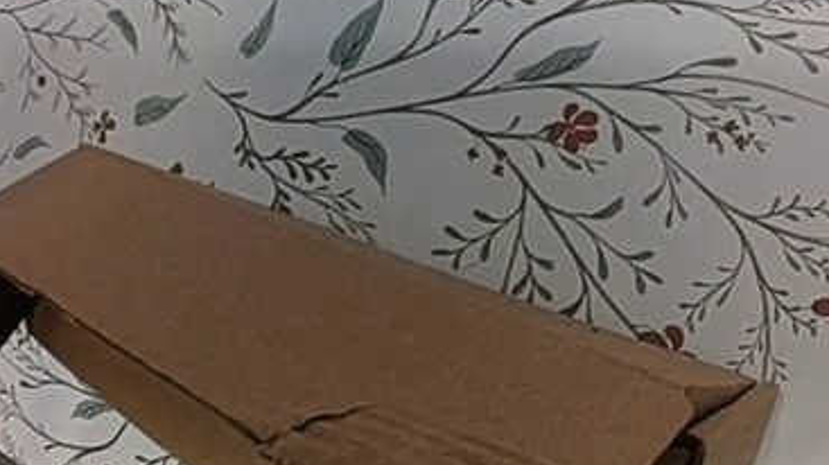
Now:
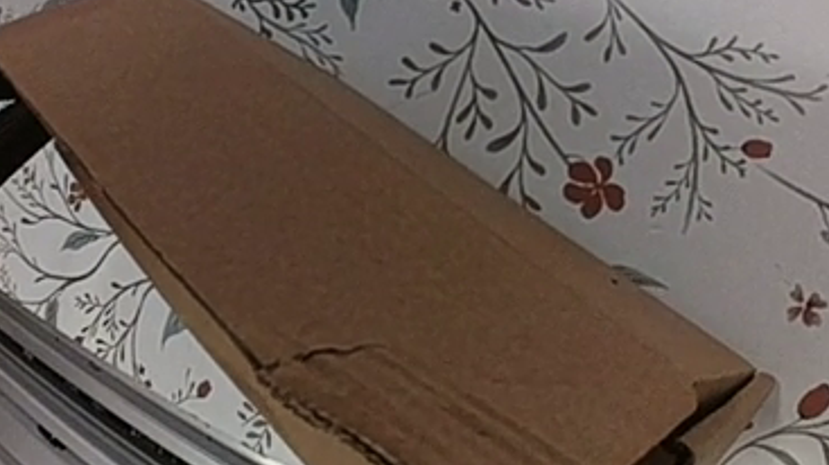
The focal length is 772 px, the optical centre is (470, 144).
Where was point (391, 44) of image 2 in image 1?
[430, 210]
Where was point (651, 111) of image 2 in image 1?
[719, 277]
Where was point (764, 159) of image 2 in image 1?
out of view
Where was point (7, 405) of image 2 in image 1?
out of view
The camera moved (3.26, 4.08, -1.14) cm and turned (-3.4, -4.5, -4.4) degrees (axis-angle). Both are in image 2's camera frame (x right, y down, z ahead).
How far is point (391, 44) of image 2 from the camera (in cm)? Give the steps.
Match in image 1: (430, 210)
Lens distortion: small
Corrected for the turn = (430, 210) rotated by (3.4, 4.5, 4.4) degrees = (487, 163)
Shift in y = 163 - 44 = 119 px
Pixels from centre = 163 - 144 = 19 px
Depth = (focal length * move down - pixels from centre * move ahead) / shift = (772 * 4.08 - 19 * (-1.14)) / 119 = (3149.76 - (-21.66)) / 119 = 3171.42 / 119 = 26.7 cm
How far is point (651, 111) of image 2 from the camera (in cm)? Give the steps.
Match in image 1: (719, 277)
Lens distortion: too large to triangulate
Depth ≈ 21.6 cm
